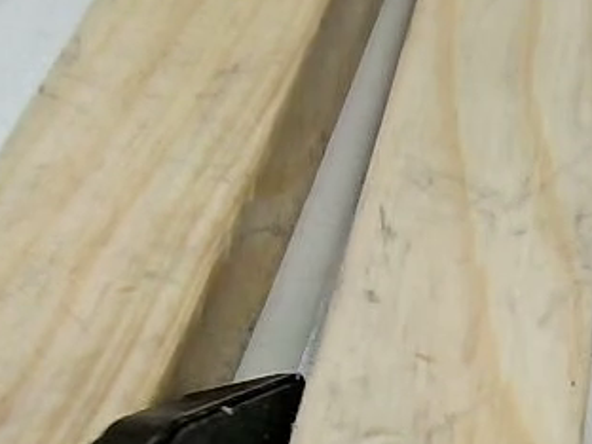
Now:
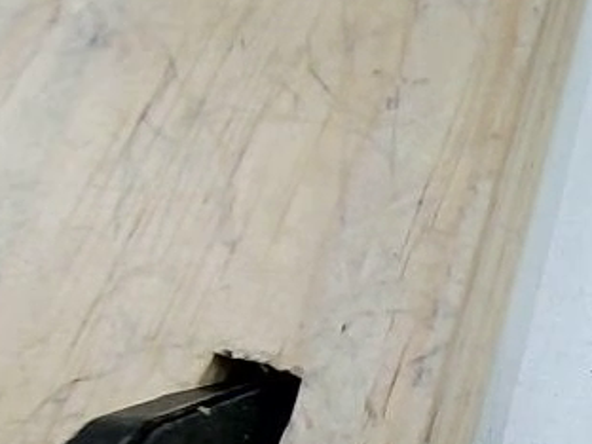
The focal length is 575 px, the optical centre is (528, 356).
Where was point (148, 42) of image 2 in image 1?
out of view
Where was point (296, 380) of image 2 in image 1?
moved
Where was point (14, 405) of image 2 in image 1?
out of view
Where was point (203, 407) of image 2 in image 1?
on the gripper
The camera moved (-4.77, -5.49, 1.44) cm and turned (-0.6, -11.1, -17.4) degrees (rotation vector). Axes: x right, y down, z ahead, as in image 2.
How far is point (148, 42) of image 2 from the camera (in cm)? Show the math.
Same point in image 1: out of view, so can't triangulate
Depth by eye ≈ 11.2 cm
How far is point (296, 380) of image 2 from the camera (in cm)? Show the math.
Same point in image 1: it moved, so can't triangulate
Depth by eye ≈ 8.7 cm
